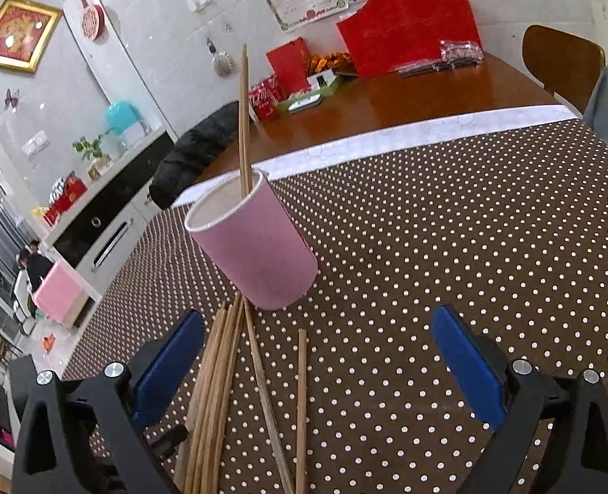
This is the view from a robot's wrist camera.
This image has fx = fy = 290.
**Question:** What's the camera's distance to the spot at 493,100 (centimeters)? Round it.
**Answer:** 36 cm.

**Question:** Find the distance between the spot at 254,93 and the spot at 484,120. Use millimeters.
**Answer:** 668 mm.

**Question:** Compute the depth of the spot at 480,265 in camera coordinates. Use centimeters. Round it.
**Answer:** 19 cm.

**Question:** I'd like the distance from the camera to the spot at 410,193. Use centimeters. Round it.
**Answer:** 29 cm.

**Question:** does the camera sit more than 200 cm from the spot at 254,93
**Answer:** Nope.

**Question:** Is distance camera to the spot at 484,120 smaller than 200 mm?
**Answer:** Nope.

